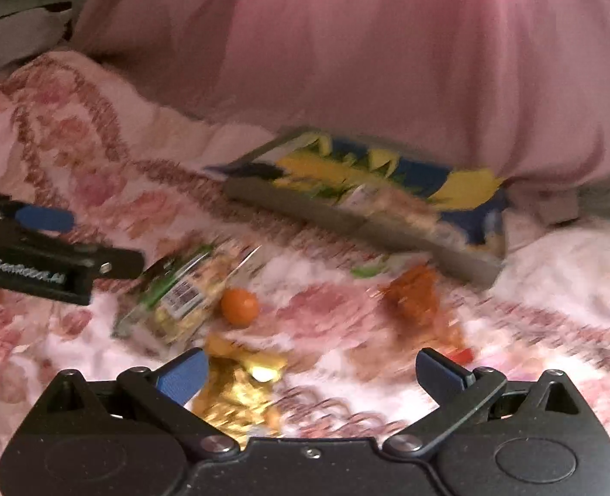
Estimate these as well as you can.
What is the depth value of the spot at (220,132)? 510 mm.
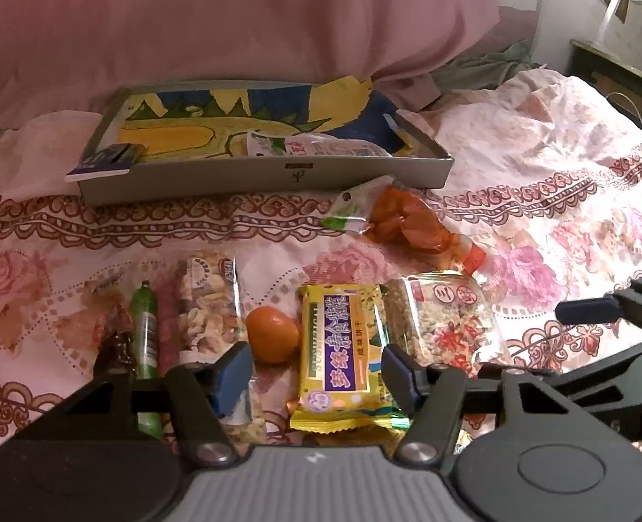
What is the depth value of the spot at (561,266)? 289 mm.
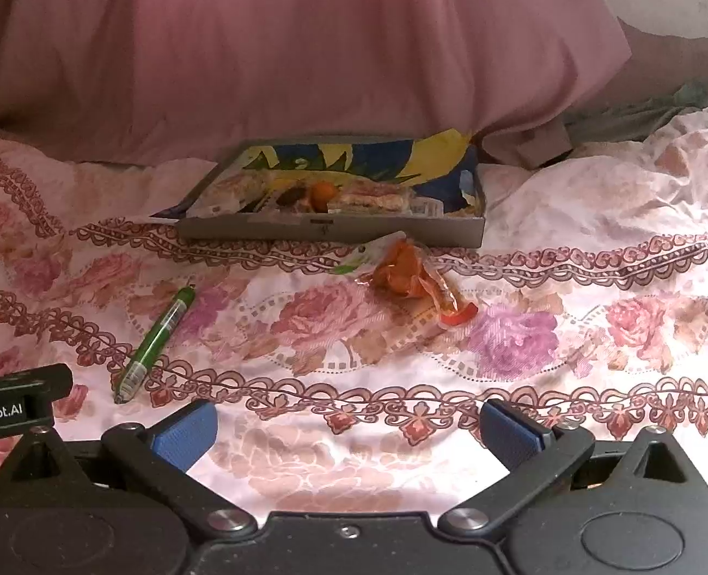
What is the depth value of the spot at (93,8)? 593 mm.
